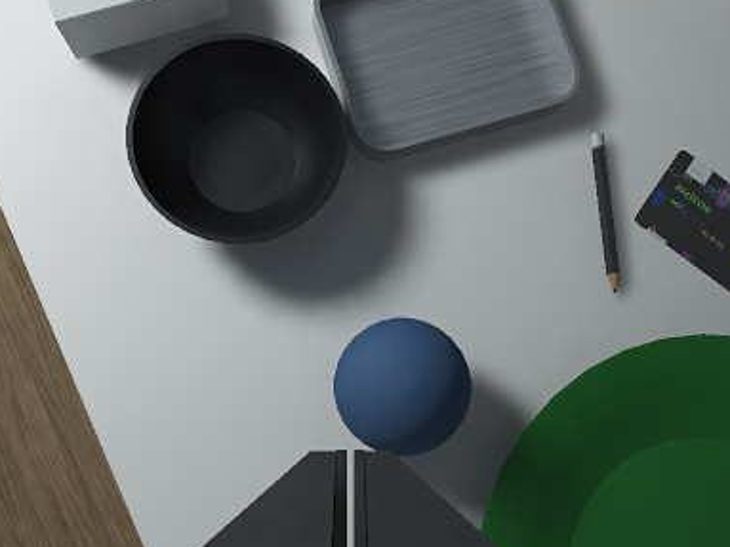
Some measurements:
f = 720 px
What depth would a depth sensor at the camera report for the pencil at x=605, y=208? Roughly is fine.
about 0.40 meters
Give an estimate of the distance between the card at x=717, y=229 and the pencil at x=605, y=208. Roughly is fine.
about 0.07 meters
What distance separates pixel x=56, y=378 from pixel x=48, y=52? Roughly is fine.
about 0.72 meters
Work out how far the bowl at x=237, y=138 is from pixel x=431, y=353. Roughly is fine.
about 0.16 meters
What's the depth of the ball at x=403, y=385 in this frame? Roughly is fine.
about 0.32 meters
Any idea how far the tray at x=445, y=46 is from pixel x=673, y=475? Roughly is fine.
about 0.27 meters
